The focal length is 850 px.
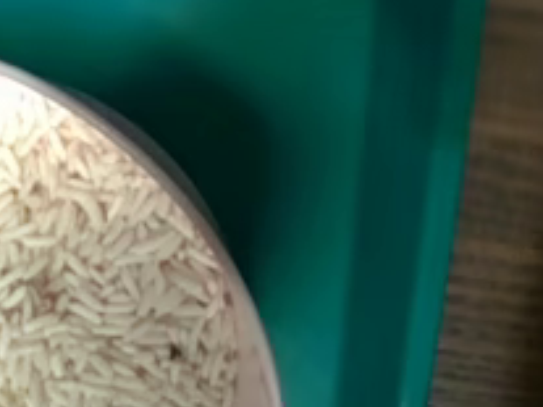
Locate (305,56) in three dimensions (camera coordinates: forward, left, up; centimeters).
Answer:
(15.6, -0.6, 2.7)

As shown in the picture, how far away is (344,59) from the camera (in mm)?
156

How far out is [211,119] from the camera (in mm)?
160

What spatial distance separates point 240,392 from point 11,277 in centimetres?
4.7

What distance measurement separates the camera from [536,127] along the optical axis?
15.9 cm

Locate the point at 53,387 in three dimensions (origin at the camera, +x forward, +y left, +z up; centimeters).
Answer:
(15.9, 4.2, -3.5)

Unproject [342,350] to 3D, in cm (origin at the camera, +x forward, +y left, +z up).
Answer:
(17.1, -1.4, -2.9)

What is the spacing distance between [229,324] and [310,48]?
0.05 m

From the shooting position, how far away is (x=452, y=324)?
169 millimetres

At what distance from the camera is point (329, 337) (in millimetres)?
171

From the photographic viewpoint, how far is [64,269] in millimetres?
152

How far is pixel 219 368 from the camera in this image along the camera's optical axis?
15.2 centimetres

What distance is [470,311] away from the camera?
16.8 cm

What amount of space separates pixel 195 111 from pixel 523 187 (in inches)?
2.45

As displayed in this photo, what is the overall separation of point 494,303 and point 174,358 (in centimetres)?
6.2

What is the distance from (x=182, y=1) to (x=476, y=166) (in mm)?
62

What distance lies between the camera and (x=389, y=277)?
159 millimetres

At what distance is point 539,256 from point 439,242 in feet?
0.09
